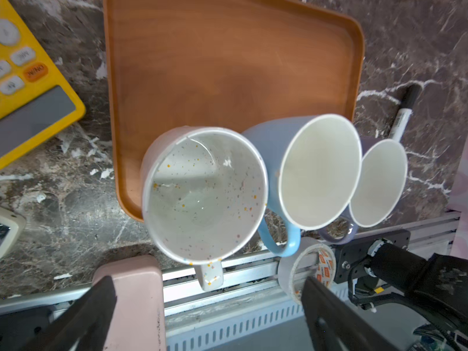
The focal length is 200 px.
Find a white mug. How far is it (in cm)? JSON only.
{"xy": [204, 194], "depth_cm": 21.1}
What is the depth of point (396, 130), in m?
0.317
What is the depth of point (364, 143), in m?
0.196
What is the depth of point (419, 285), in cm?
28.8
